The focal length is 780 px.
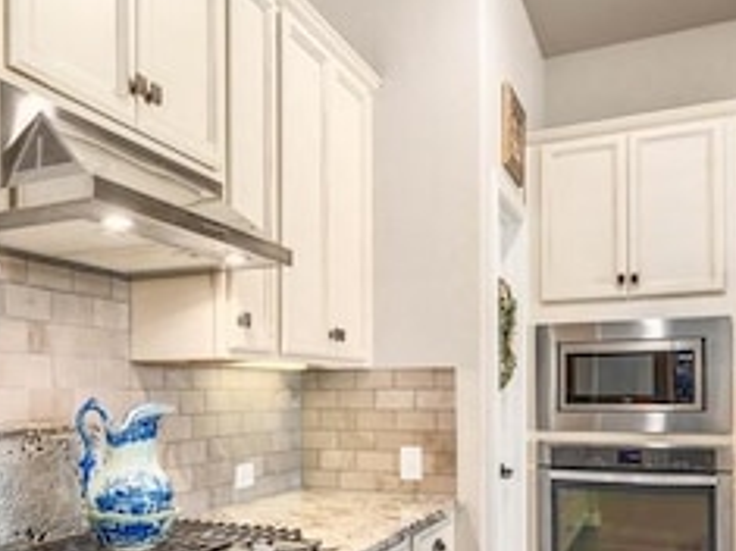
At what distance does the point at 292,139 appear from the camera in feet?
8.27

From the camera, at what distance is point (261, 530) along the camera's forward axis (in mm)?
1905

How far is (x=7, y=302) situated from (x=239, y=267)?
2.09 feet

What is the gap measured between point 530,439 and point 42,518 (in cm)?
260

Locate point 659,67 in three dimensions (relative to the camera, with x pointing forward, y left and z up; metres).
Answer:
(4.64, -1.46, 1.02)

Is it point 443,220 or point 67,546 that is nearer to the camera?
point 67,546

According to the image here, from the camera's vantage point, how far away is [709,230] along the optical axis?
3.74 meters

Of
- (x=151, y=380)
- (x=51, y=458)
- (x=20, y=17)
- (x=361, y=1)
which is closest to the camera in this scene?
(x=20, y=17)

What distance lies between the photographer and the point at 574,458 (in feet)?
12.1

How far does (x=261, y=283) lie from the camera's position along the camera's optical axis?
7.50 feet

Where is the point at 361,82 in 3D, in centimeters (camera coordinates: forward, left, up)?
(309, 6, 68)

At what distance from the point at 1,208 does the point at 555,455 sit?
296cm

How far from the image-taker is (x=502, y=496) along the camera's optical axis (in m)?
3.45

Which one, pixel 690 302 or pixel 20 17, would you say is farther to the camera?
pixel 690 302

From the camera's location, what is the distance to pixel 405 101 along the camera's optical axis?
125 inches

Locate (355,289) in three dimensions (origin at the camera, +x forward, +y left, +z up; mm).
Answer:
(2922, 73, -75)

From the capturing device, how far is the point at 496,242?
3.11 metres

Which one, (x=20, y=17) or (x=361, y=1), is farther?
(x=361, y=1)

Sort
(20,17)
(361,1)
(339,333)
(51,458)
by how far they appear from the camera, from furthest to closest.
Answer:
(361,1)
(339,333)
(51,458)
(20,17)

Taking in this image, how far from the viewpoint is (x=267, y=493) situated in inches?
108

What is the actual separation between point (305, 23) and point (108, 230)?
1.34m

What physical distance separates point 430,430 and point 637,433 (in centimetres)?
119

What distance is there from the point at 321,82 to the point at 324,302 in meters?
0.73
